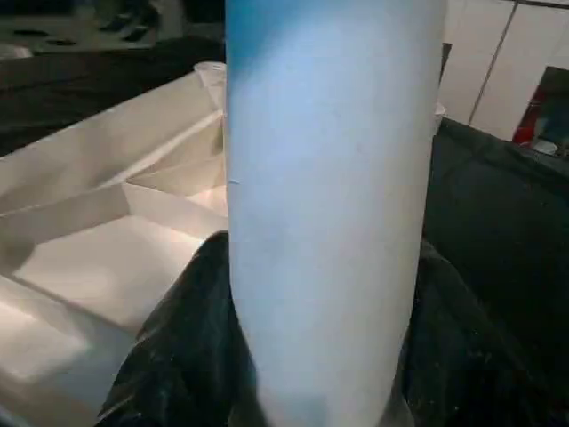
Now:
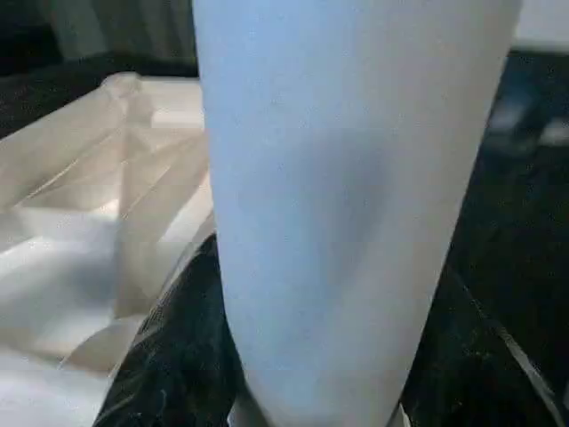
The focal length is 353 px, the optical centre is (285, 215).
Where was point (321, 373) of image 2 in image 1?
out of view
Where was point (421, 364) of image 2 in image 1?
on the gripper
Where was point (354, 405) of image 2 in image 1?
out of view
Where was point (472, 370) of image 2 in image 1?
on the gripper
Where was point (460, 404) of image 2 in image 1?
on the gripper
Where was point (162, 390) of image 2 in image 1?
on the gripper
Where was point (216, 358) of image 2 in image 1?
on the gripper
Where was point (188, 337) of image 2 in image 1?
on the gripper
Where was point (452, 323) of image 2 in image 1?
on the gripper
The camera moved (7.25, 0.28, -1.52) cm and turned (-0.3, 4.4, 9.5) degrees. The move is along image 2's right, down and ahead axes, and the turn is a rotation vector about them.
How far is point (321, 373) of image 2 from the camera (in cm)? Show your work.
Match in image 1: out of view, so can't triangulate
Depth by eye: about 6.6 cm
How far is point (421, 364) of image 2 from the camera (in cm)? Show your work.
Match in image 1: it moves with the camera, so can't triangulate
Depth by eye: about 7.3 cm
